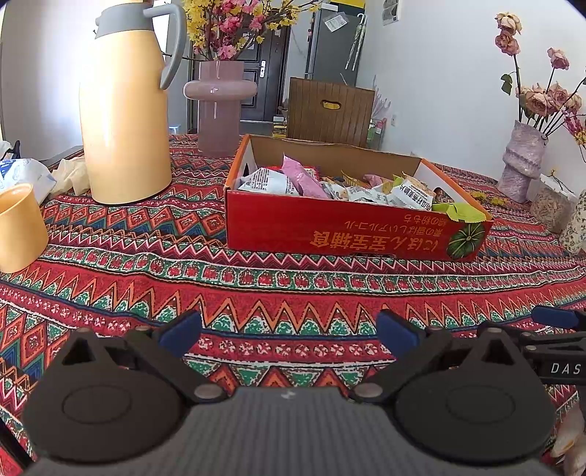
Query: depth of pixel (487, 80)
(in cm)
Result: 80.6 centimetres
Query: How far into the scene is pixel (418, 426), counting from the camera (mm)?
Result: 43 millimetres
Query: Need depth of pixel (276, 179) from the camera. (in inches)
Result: 10.2 inches
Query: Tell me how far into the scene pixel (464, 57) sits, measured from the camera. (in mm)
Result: 915 millimetres
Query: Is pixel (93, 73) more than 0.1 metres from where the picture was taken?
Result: Yes
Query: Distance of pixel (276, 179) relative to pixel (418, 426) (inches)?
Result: 9.5 inches
